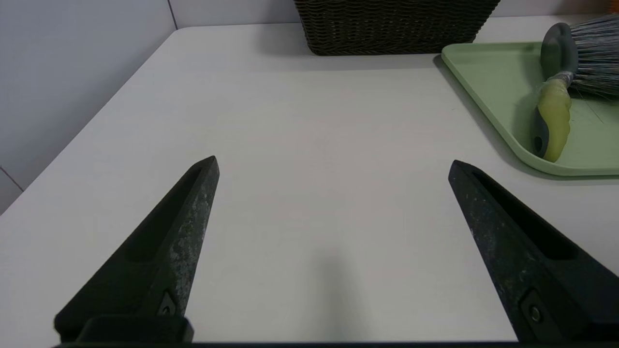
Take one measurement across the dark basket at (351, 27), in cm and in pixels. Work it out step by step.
True span ≈ 23.8 cm
Edges: (303, 27), (480, 27)
Span in the image = 480 - 303 = 177 px
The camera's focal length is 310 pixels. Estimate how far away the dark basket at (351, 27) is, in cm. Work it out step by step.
Depth = focal length * true span / span in the image = 310 * 23.8 / 177 = 41.7 cm
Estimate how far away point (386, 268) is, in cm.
20.2
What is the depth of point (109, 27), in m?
0.408
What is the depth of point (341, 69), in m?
0.420
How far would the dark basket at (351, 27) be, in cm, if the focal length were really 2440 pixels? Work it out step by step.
Depth = focal length * true span / span in the image = 2440 * 23.8 / 177 = 328.1 cm
